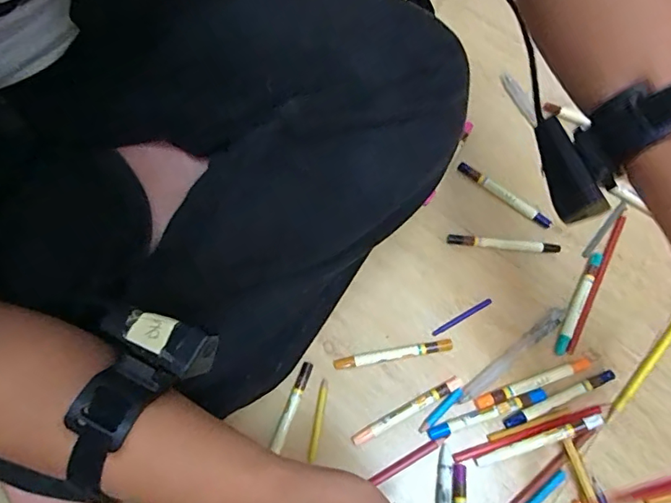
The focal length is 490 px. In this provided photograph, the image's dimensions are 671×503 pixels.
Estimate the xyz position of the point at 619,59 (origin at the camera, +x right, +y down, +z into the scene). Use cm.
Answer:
(16.1, -10.9, 27.7)

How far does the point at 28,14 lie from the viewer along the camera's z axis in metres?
0.32

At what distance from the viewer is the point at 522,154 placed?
517mm

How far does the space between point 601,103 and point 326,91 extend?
18.7 centimetres

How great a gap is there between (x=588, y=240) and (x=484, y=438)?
21.9 cm

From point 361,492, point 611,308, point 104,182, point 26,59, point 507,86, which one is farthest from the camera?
point 507,86

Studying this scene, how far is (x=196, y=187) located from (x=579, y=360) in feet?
1.24

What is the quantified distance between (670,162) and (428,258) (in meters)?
0.24

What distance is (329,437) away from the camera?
424 mm

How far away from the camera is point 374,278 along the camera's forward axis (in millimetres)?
476

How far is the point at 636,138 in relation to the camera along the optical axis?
0.885 ft

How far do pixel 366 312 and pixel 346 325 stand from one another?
0.02 metres

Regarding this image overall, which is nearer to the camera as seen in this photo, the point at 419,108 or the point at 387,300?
the point at 419,108

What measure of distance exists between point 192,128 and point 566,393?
1.322ft

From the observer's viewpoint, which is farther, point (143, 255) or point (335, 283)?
point (335, 283)

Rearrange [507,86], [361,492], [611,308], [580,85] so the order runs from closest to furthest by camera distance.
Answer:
[361,492]
[580,85]
[611,308]
[507,86]

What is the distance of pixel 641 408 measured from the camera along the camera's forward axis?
1.416 ft

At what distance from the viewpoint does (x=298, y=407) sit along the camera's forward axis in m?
0.43

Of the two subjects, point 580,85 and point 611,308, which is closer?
point 580,85

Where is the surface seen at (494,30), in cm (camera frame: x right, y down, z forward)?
(18.9, -26.4, 58.1)

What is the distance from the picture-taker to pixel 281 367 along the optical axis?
1.449ft

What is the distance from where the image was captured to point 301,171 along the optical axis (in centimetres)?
36.8

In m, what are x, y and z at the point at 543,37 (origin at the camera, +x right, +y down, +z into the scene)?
(0.134, -0.138, 0.315)
